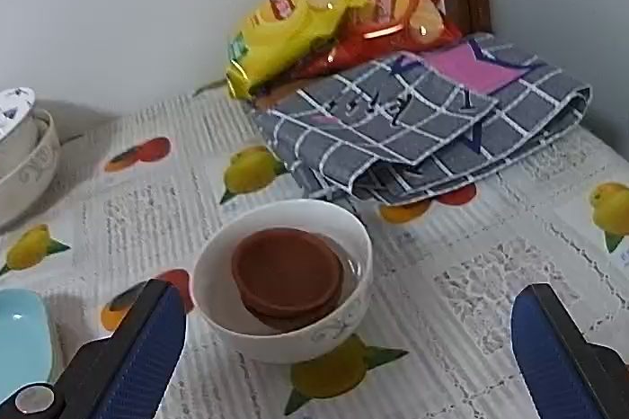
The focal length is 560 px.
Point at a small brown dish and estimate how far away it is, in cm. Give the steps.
Pixel: (285, 270)
Opposite edges: (233, 278), (342, 278)
Size in pixels = 342 - 233 = 109 px
True size ~ 7.1 cm
Distance = focal length * true size / size in pixels = 560 * 7.1 / 109 = 36.5 cm
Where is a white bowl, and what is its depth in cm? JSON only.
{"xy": [215, 294], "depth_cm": 35.3}
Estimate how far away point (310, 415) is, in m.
0.313
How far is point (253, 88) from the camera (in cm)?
63.7
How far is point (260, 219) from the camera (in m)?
0.396
